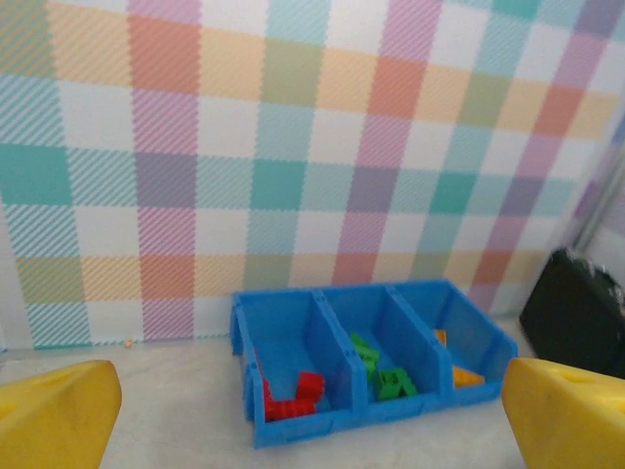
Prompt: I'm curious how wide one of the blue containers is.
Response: about 24.3 cm

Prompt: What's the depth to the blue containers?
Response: about 51.8 cm

